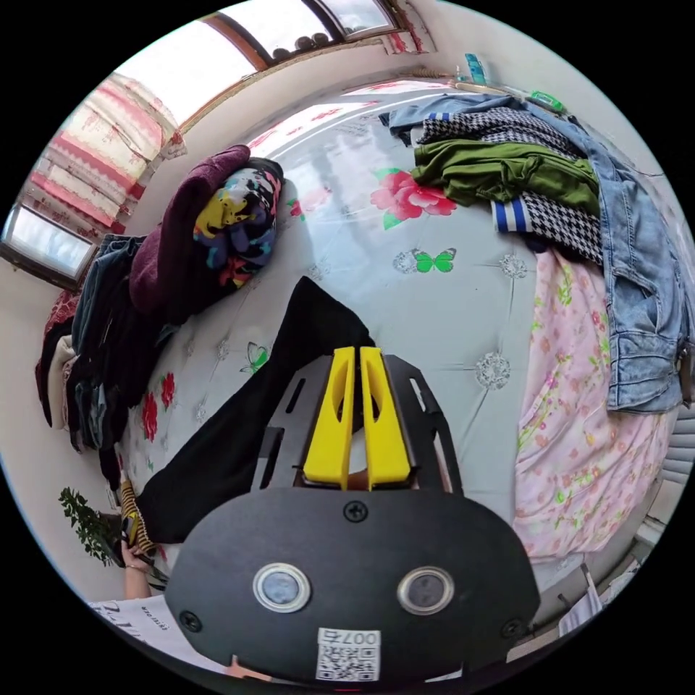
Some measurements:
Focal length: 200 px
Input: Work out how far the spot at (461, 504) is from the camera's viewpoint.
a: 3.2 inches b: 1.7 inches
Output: b
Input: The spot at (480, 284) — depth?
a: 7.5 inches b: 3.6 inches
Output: a
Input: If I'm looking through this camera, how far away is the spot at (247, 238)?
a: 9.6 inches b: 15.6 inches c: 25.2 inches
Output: a
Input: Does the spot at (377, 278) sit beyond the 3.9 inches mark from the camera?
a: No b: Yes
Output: b
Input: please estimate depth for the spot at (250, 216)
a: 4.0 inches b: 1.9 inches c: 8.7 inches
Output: c
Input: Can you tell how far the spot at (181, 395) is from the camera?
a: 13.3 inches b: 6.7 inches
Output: a
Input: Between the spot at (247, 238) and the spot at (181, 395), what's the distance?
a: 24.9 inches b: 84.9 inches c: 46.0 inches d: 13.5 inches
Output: d
